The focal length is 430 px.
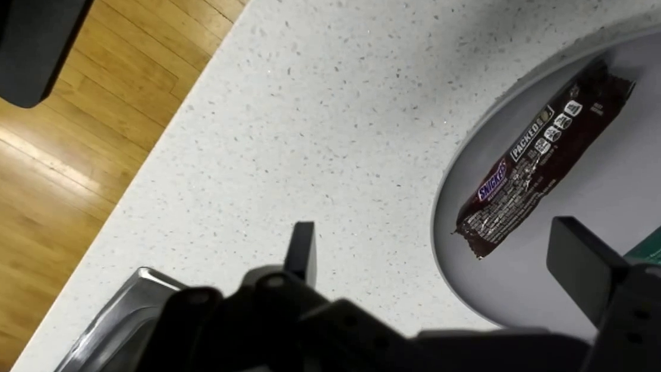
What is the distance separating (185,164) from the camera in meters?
0.316

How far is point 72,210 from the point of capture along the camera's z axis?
157.9 centimetres

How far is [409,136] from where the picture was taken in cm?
28.0

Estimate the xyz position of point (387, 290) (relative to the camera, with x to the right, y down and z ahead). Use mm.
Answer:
(49, 89, 370)

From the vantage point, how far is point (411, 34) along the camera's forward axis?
242 millimetres

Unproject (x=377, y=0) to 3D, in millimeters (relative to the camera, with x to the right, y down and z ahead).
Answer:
(26, -100, 234)

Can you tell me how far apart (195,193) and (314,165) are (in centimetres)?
9.6

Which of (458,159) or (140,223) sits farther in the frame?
(140,223)

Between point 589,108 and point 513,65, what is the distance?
0.047 m

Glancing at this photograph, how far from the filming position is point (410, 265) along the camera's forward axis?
1.148 feet

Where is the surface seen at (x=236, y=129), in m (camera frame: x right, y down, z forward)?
(-0.062, -0.038, 0.292)

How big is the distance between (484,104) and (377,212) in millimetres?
109

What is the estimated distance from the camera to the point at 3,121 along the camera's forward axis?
1384 mm

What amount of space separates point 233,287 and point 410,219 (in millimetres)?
174

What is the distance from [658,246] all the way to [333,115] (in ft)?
0.781

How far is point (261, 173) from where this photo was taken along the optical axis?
31.2 centimetres

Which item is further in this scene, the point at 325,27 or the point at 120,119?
the point at 120,119

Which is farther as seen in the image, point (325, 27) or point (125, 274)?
point (125, 274)

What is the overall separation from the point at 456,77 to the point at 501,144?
0.176ft

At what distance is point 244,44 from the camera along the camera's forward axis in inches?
10.12

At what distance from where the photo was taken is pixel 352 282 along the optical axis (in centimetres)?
36.9

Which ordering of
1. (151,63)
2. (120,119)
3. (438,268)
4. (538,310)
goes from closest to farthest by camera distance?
1. (438,268)
2. (538,310)
3. (151,63)
4. (120,119)

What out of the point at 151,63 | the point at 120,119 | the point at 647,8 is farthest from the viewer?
the point at 120,119
